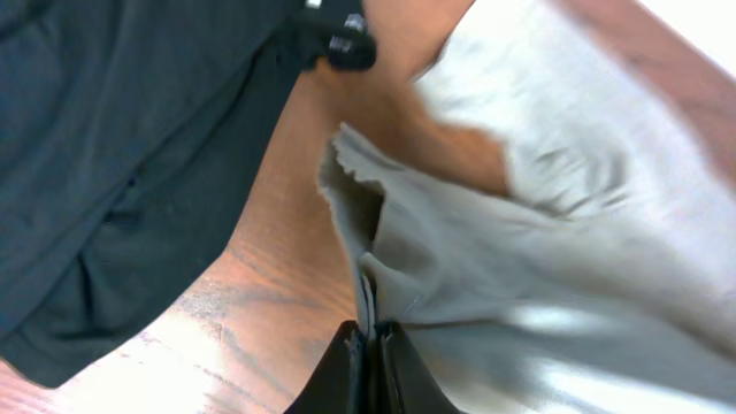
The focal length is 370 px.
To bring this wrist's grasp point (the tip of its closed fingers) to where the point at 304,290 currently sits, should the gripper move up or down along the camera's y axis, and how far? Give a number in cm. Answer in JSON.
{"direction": "down", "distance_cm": 3.5}

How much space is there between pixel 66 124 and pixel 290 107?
0.526ft

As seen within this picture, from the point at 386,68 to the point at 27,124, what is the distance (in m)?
0.283

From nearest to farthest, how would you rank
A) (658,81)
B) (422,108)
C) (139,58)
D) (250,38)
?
(139,58), (250,38), (422,108), (658,81)

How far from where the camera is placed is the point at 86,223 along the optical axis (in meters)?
0.250

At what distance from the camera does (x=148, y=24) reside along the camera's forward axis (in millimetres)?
274

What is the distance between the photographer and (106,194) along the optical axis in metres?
0.256

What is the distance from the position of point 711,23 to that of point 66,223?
74.8cm

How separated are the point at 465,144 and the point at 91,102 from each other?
0.316 m

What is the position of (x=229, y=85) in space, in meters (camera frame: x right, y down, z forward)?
(-0.112, -0.096, 0.294)

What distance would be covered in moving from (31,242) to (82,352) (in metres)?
0.080

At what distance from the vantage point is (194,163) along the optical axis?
11.15 inches

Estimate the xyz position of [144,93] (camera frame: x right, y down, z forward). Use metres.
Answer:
(-0.165, -0.082, 0.269)

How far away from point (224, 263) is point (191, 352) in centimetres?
6.9

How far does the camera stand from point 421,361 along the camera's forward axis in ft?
0.239

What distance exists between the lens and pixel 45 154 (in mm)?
247

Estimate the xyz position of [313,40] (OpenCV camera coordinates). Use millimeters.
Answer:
(-49, -142, 317)

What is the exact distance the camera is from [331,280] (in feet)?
1.041

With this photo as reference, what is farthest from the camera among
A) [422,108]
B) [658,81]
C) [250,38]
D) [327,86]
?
[658,81]

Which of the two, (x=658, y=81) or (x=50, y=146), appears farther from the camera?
(x=658, y=81)

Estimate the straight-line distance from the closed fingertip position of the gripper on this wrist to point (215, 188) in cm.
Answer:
23.3

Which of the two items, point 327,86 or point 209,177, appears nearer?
point 209,177

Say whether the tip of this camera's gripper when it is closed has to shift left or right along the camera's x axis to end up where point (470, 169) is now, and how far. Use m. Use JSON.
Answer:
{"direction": "right", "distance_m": 0.102}

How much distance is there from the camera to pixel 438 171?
36.6cm

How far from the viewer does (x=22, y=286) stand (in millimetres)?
236

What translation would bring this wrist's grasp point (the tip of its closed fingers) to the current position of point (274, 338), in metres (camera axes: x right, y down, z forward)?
(-0.076, 0.071, 0.201)

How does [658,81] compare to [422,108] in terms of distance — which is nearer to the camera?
[422,108]
